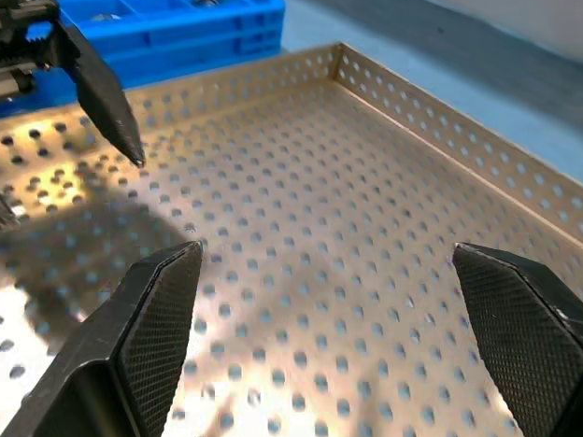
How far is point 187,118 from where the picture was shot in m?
0.291

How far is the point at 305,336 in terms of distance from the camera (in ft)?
0.634

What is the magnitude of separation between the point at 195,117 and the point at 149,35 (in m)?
0.068

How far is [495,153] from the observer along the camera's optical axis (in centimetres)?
30.1

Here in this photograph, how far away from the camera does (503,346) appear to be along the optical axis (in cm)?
7.9

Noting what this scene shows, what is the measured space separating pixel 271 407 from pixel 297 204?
0.434ft

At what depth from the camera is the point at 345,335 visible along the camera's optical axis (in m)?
0.198

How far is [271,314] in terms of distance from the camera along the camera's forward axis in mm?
198

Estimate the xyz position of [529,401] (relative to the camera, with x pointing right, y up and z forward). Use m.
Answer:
(0.045, -0.035, 0.070)

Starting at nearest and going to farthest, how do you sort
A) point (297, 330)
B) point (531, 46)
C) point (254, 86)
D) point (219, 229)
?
point (297, 330)
point (219, 229)
point (254, 86)
point (531, 46)

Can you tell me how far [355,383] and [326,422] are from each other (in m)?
0.024

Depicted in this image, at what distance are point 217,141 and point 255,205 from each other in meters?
0.073

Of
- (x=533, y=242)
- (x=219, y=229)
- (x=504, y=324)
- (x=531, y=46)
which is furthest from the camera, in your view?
(x=531, y=46)

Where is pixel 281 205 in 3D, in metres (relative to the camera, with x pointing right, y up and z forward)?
(-0.007, 0.009, 0.252)

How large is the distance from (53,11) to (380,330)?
0.223 metres

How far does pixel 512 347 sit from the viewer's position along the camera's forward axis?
0.076 meters

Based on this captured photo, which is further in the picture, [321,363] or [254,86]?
[254,86]

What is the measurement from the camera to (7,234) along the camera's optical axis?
0.658 ft

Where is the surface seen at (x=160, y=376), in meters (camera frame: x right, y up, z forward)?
(-0.026, -0.032, 0.072)

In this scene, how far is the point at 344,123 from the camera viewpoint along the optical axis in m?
0.332

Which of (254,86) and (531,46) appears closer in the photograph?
(254,86)

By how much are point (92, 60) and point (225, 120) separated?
0.454 ft
